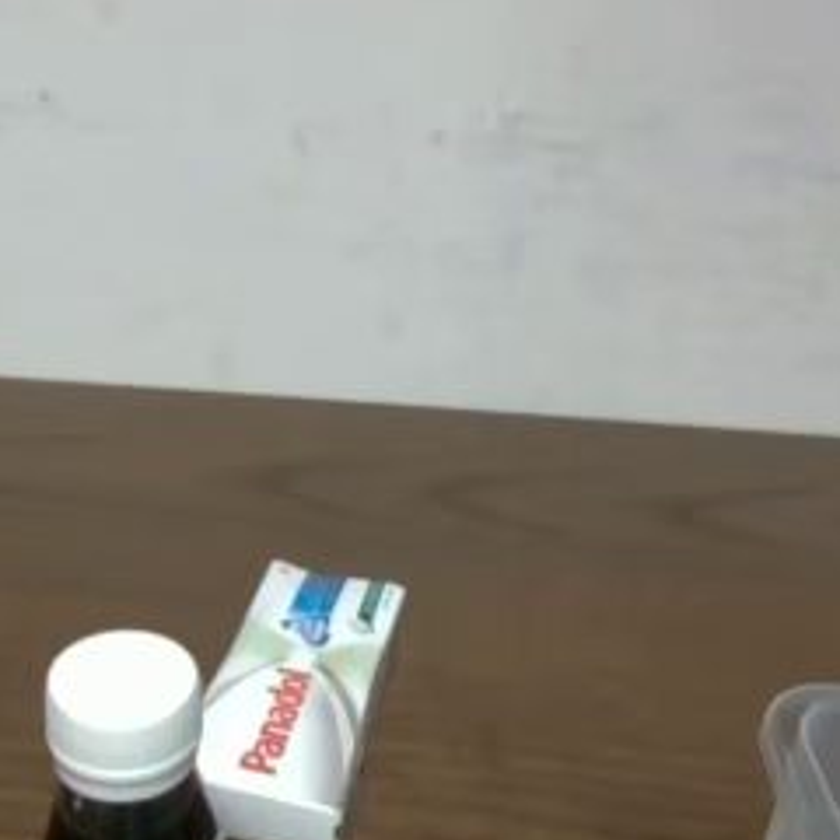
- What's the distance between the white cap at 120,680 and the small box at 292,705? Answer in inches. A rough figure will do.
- 5 inches
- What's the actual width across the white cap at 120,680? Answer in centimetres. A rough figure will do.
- 3 centimetres
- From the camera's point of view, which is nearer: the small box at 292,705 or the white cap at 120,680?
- The white cap
